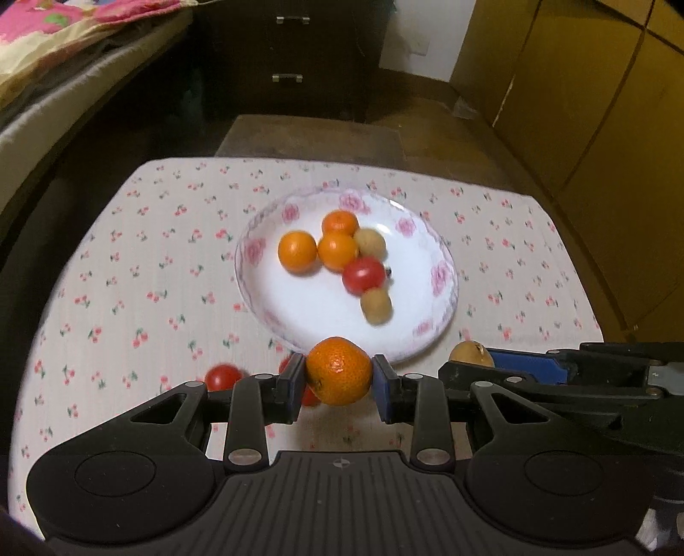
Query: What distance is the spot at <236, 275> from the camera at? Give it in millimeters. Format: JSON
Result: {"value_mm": 236}
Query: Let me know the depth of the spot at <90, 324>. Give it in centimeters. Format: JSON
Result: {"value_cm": 22}
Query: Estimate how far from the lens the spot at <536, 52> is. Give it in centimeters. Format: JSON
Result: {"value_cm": 66}
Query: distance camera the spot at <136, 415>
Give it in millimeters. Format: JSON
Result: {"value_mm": 72}
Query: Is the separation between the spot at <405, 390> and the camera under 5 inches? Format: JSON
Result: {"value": true}
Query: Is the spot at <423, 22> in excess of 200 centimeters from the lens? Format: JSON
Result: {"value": false}
